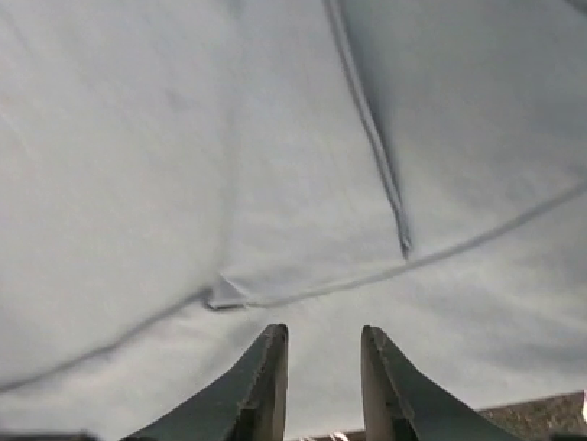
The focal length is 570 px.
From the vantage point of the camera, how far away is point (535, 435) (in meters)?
0.257

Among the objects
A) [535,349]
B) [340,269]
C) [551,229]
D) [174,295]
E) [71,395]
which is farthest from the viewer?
[71,395]

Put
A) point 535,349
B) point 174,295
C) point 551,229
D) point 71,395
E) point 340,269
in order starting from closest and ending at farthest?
point 551,229 → point 535,349 → point 340,269 → point 174,295 → point 71,395

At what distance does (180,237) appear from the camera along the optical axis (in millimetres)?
308

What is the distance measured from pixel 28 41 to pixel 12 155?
0.252ft

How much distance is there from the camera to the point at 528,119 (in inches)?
7.71

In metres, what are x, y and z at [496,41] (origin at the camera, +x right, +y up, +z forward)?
(0.068, 0.060, 0.190)

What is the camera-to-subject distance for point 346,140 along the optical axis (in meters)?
0.233

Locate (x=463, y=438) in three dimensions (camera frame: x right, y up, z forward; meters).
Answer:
(0.023, -0.030, 0.073)

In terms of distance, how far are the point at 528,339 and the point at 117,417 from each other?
0.318 metres

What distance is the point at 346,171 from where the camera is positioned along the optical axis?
0.238 metres

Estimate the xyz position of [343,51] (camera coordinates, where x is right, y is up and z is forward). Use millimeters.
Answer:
(19, 63, 217)

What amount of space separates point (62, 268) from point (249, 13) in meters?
0.222

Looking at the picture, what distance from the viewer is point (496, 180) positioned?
0.210 meters

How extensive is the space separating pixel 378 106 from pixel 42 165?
0.210 metres

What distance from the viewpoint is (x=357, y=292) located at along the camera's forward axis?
26.3 cm

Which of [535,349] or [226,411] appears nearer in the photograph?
[226,411]

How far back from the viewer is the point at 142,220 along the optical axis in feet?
1.036

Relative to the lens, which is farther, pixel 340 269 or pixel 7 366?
pixel 7 366

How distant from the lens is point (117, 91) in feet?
0.930

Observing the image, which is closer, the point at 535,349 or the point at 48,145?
the point at 535,349

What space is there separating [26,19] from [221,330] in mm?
187

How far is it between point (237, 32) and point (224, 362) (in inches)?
7.51
